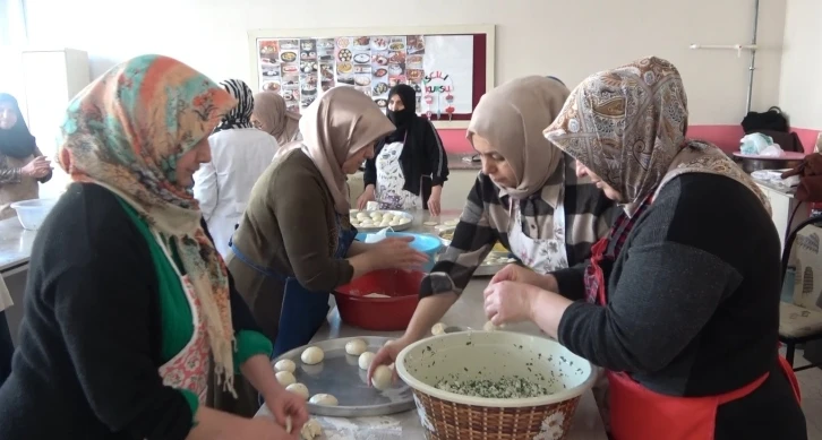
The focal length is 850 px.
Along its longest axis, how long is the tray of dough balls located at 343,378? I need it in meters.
0.43 m.
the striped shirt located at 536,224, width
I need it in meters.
0.42 m.
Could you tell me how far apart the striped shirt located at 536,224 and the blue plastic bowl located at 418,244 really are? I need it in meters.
0.94 m.
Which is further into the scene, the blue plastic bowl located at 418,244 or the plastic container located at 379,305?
The blue plastic bowl.
